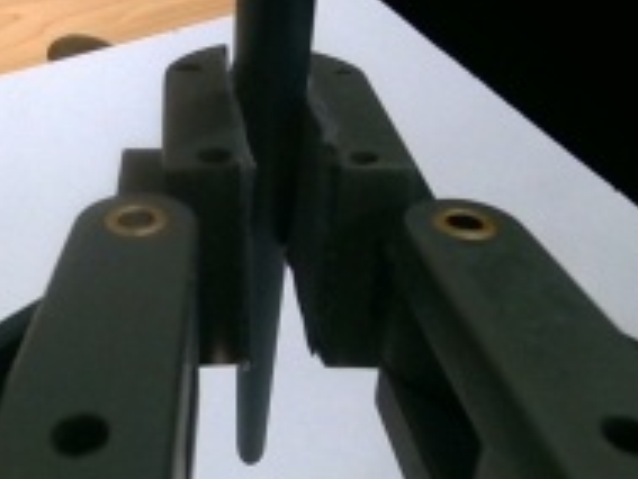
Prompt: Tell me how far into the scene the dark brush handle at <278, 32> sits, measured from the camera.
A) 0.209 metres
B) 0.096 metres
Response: B

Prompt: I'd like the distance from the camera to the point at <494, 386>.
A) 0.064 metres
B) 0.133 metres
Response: A

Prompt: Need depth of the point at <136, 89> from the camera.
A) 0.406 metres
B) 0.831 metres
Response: A

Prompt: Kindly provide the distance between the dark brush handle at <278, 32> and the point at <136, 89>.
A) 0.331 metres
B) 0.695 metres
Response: A

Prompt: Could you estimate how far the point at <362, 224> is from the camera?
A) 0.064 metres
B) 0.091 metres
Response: B

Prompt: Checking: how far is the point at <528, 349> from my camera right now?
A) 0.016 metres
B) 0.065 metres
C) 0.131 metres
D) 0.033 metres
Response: B

